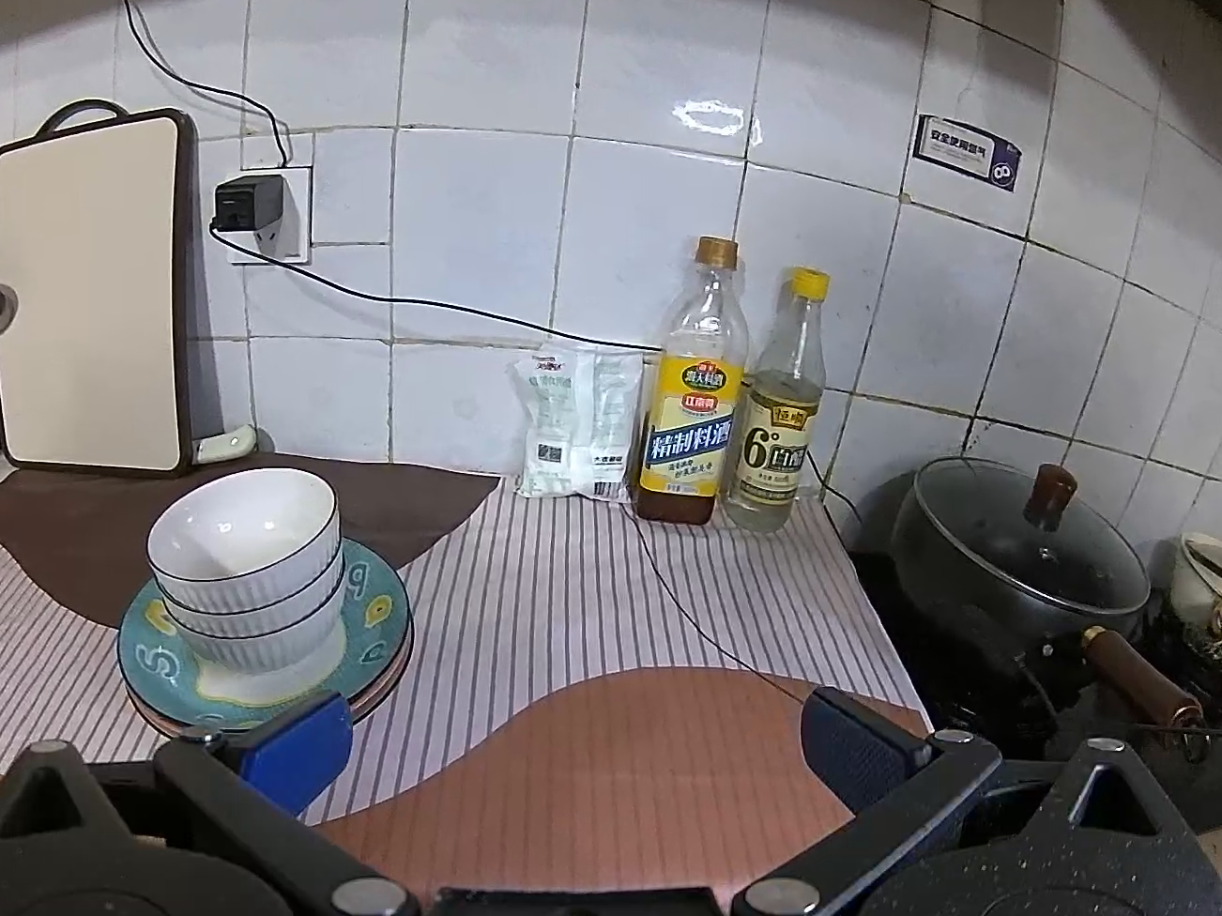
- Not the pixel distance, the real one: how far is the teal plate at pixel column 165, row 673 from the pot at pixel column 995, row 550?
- 0.621 m
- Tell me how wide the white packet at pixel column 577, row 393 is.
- 0.099 m
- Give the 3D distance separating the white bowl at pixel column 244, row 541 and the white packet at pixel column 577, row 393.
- 0.340 m
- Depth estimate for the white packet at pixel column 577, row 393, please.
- 0.641 m
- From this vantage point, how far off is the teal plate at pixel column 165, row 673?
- 0.400 m
